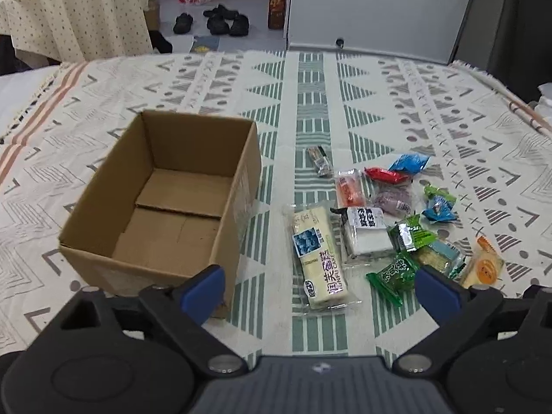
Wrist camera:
Where, left or right, would the box located at column 163, row 201 be in a top-bottom flipped copy of the picture?
A. left B. right
Answer:
A.
A person stands in front of the camera, facing it. Which of their hands, left or right, is nearer to the box located at column 163, row 201?
A. left B. right
Answer:
B.
